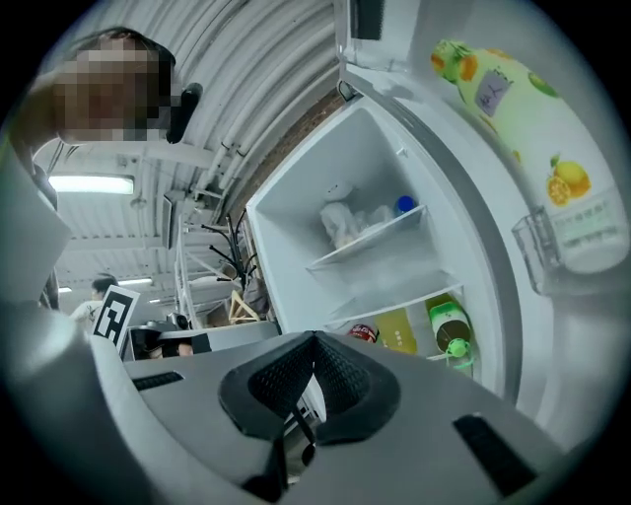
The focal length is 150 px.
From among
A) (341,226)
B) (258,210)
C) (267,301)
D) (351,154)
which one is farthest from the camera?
(267,301)

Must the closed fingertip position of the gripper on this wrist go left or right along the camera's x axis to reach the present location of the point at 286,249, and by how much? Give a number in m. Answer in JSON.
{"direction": "left", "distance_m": 0.093}

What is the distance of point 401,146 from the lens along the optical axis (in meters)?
0.225

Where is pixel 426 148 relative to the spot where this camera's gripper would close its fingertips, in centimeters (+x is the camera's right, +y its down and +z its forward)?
(15.0, -19.0, 3.6)

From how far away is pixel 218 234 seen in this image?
1249 millimetres

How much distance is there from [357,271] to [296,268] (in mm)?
348

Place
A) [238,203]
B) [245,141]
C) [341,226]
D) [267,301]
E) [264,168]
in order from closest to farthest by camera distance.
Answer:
[341,226]
[267,301]
[245,141]
[264,168]
[238,203]

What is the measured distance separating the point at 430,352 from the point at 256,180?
1848mm

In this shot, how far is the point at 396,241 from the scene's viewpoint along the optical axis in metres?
0.607

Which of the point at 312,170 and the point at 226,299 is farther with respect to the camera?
the point at 226,299

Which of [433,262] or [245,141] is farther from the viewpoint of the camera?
[245,141]

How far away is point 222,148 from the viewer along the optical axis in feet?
3.491

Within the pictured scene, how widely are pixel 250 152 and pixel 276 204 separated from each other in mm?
1193

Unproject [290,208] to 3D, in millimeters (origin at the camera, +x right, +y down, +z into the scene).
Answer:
(-92, -167, 526)

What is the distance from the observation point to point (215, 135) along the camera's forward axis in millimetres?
1177

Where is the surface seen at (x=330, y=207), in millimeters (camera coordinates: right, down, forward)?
(57, -175, 543)

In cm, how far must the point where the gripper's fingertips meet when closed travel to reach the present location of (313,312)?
38.8

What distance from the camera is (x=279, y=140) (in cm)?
126.3

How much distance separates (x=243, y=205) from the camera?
5.357ft

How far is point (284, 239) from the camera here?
0.515 metres

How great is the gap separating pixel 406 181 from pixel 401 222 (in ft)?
0.422

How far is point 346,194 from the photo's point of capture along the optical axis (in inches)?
21.46

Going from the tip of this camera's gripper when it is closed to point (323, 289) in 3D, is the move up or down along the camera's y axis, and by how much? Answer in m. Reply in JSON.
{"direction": "down", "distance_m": 0.082}

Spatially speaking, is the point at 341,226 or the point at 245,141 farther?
the point at 245,141

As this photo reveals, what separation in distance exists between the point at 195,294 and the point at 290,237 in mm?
1126

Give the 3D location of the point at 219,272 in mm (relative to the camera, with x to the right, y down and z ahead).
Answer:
(-758, 144, 1054)

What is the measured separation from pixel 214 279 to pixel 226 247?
1.742 ft
